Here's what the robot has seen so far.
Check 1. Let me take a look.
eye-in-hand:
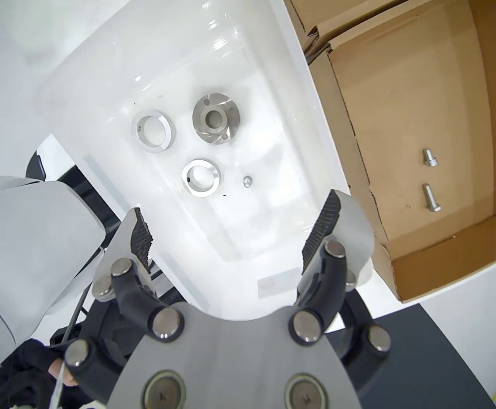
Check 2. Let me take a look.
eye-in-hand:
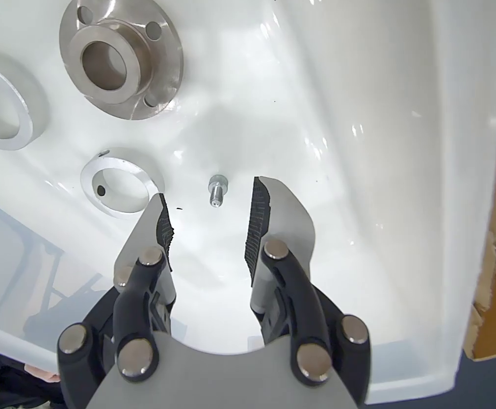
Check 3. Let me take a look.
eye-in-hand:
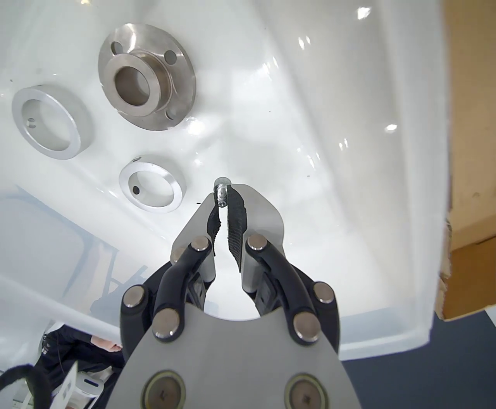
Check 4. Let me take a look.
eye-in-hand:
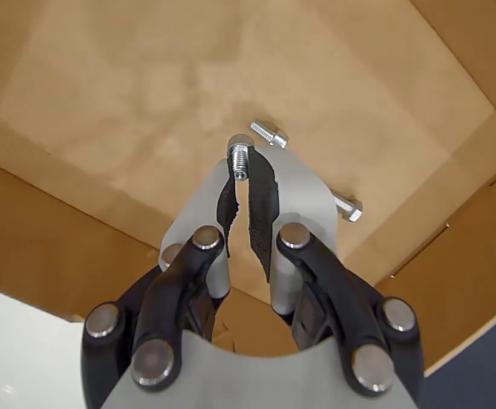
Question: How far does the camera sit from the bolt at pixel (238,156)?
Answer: About 4.9in

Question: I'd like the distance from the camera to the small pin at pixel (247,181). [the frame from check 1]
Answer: About 9.9in

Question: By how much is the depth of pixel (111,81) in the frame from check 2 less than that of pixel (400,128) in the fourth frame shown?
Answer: 2.8in

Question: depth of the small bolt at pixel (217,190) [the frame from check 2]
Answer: About 5.8in

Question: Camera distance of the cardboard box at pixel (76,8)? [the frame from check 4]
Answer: About 4.9in

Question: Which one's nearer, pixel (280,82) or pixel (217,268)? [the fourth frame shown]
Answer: Pixel (217,268)

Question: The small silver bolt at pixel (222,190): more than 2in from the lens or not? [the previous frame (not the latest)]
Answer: Yes

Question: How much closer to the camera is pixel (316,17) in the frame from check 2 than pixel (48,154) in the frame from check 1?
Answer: 20.0in

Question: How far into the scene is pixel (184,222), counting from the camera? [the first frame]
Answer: About 11.2in

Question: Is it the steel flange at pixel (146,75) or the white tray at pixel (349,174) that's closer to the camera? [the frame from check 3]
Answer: The steel flange

